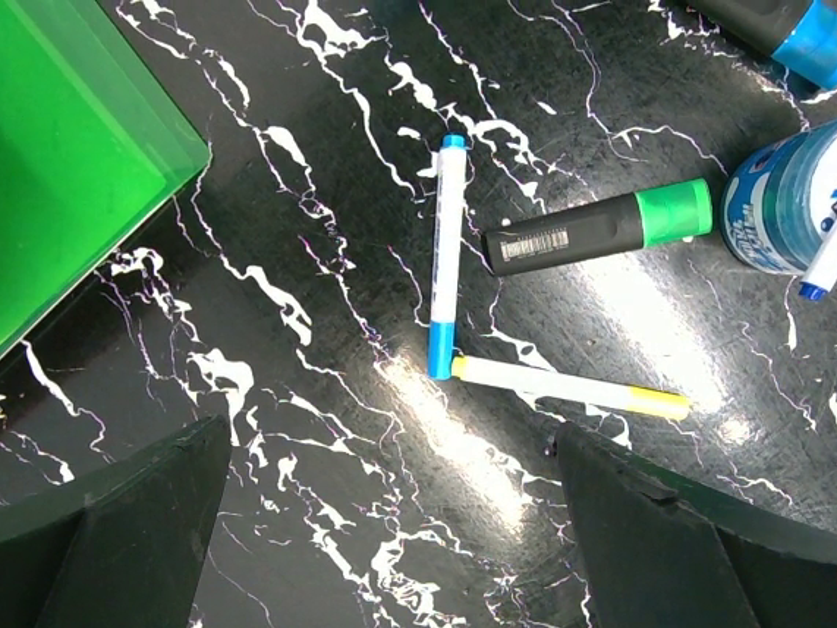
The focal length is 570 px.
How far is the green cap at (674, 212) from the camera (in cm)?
26.1
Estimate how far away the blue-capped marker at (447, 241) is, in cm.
28.6
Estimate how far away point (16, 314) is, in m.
0.321
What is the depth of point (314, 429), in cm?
32.3
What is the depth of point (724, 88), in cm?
27.2
